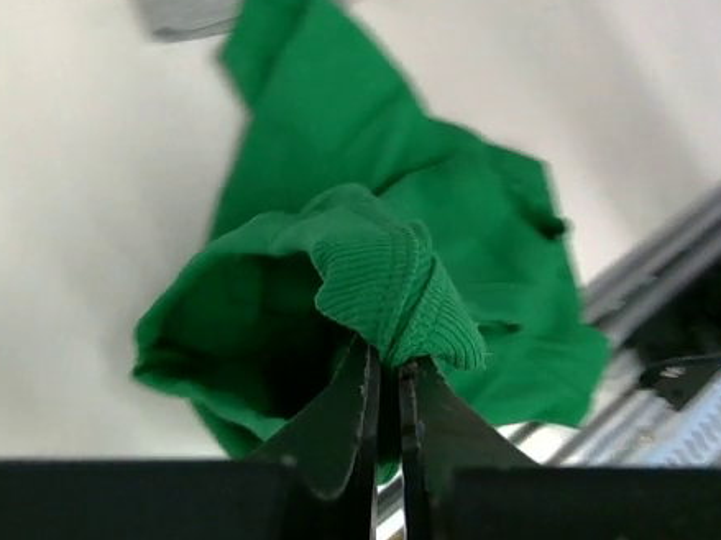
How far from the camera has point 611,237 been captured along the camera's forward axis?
1.515 ft

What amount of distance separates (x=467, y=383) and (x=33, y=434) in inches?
8.82

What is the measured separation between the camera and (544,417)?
0.40 metres

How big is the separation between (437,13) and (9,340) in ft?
1.07

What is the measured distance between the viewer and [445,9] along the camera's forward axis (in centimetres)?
43.9

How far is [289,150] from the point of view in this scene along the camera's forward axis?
0.37m

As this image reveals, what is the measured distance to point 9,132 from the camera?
1.092 feet

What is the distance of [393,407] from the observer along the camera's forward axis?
3.98 inches

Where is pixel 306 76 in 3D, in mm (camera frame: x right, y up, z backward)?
(-30, 111, -368)

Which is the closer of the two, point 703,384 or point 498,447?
point 498,447

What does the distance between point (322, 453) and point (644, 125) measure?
489 mm

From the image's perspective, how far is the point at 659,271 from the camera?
473 mm

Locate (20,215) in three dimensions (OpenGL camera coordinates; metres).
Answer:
(-0.169, 0.027, -0.329)

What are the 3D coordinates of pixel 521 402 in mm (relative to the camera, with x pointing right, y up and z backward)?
(98, -81, -382)

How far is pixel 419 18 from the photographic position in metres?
0.43

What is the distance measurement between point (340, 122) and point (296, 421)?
0.30 metres

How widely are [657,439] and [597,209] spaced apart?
173 millimetres

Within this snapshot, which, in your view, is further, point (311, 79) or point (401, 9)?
point (401, 9)

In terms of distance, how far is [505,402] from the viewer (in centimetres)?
37.8

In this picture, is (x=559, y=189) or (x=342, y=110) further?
(x=559, y=189)

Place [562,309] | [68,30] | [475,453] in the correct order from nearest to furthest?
[475,453], [68,30], [562,309]

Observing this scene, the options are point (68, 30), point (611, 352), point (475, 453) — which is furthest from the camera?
point (611, 352)

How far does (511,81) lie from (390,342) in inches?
14.51
